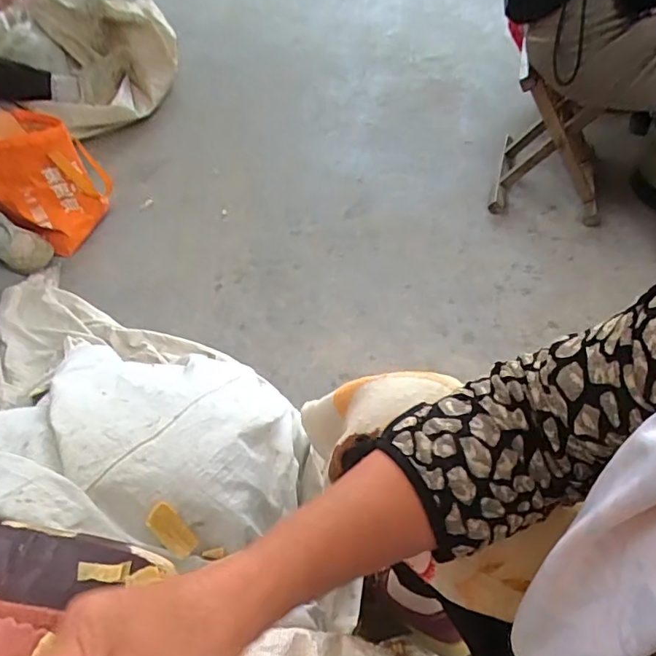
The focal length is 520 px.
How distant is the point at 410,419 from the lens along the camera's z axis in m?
0.314

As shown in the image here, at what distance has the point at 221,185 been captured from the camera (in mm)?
1424

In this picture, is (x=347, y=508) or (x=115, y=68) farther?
(x=115, y=68)

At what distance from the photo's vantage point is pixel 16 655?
337 mm

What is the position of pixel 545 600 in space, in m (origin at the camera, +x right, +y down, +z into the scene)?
(0.120, 0.150, 0.268)

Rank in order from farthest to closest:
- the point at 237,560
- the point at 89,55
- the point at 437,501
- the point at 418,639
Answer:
the point at 89,55 → the point at 418,639 → the point at 437,501 → the point at 237,560

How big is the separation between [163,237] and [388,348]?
63.7cm

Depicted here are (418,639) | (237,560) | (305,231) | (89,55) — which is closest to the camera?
(237,560)

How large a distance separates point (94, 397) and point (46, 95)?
1301 mm

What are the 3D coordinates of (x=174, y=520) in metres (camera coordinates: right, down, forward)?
(-0.160, 0.202, 0.541)

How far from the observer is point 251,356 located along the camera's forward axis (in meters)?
1.089

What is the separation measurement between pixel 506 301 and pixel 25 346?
103.3 centimetres

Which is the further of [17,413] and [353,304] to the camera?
[353,304]

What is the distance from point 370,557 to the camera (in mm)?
276

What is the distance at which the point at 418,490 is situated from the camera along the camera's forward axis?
0.920 feet

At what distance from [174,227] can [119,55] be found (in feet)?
2.222

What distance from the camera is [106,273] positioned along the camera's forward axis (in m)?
1.265

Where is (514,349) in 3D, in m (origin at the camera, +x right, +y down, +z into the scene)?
(0.403, 0.048, 1.108)

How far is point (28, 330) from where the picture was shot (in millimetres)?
1151

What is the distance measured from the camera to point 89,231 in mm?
1333

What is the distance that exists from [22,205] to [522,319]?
3.782 ft

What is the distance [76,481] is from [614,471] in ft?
1.654

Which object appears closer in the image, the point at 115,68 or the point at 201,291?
the point at 201,291
